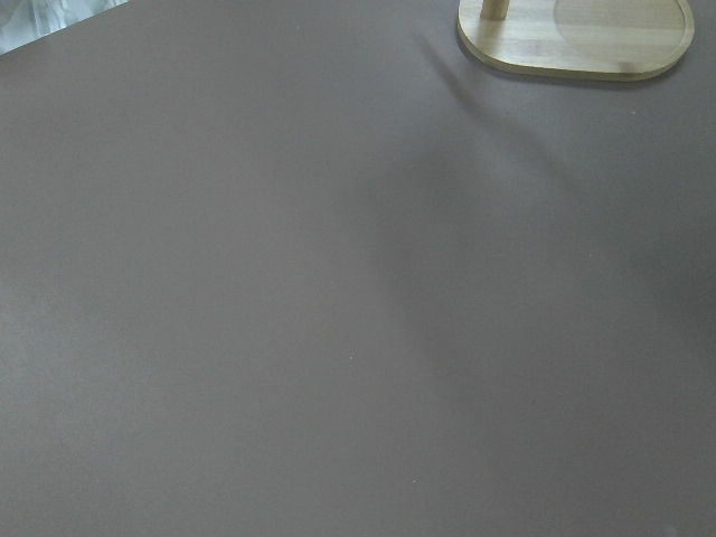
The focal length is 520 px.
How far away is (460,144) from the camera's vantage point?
458 millimetres

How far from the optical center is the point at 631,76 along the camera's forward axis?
469 mm

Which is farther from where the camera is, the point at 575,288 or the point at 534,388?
the point at 575,288

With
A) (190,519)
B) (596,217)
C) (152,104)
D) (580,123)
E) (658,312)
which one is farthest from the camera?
(152,104)

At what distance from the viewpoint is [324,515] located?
0.357m

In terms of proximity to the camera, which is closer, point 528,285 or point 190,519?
point 190,519

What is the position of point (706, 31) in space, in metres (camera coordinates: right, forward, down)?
(0.329, 0.488, -0.227)

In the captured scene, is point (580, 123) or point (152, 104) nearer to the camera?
point (580, 123)

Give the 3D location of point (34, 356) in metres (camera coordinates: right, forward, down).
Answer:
(-0.257, 0.411, 0.067)

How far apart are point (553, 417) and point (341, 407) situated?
15.2cm

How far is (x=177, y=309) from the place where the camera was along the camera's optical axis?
1.372ft

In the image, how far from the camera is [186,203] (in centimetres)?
45.4

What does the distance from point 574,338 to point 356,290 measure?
169 millimetres

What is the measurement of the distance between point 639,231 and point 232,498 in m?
0.373

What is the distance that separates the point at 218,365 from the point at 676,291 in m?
0.356

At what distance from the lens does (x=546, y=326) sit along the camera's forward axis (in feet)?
1.298

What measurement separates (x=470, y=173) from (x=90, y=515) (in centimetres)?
39.2

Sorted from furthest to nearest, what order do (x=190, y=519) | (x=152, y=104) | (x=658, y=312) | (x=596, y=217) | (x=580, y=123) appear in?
(x=152, y=104) → (x=580, y=123) → (x=596, y=217) → (x=658, y=312) → (x=190, y=519)

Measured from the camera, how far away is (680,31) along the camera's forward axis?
1.578ft

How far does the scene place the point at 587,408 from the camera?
14.64 inches

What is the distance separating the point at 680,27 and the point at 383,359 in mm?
418

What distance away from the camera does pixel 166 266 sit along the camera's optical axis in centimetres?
43.2

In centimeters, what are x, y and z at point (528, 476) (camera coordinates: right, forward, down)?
(11.7, 35.8, 14.1)
